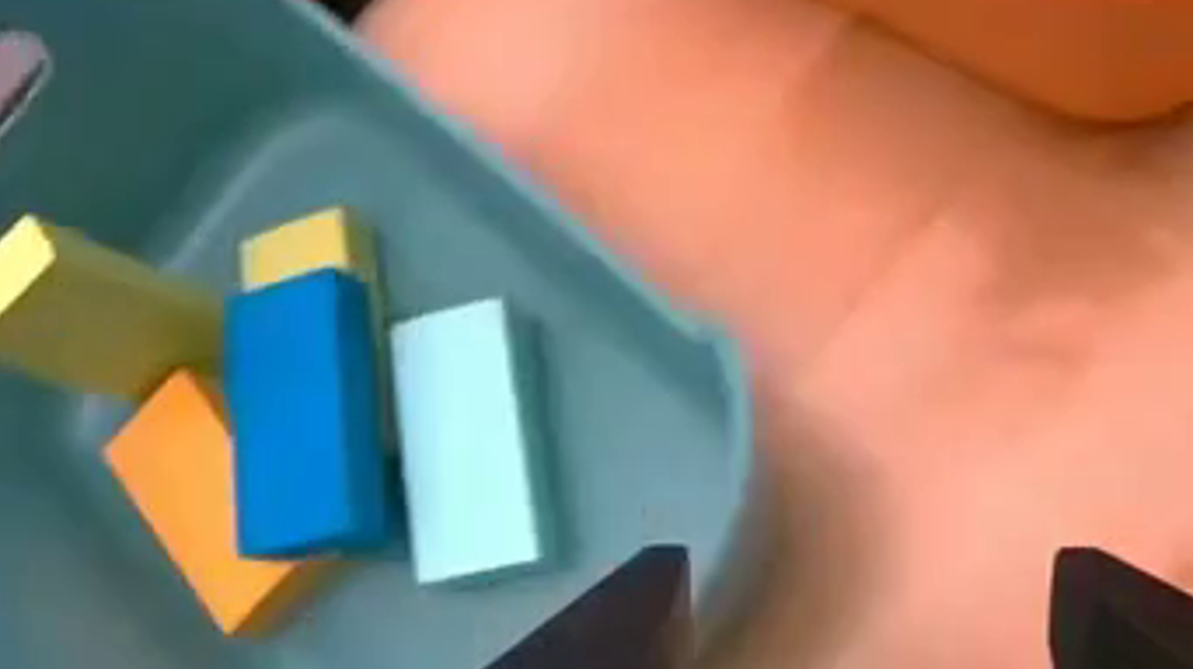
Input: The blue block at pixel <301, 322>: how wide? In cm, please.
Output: 3.2 centimetres
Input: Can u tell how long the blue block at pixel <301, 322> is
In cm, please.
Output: 6.2 centimetres
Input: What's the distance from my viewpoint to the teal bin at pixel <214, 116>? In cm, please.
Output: 28.1 centimetres
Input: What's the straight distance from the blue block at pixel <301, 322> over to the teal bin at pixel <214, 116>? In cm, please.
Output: 7.3 centimetres
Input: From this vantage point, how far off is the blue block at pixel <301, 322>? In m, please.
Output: 0.248 metres
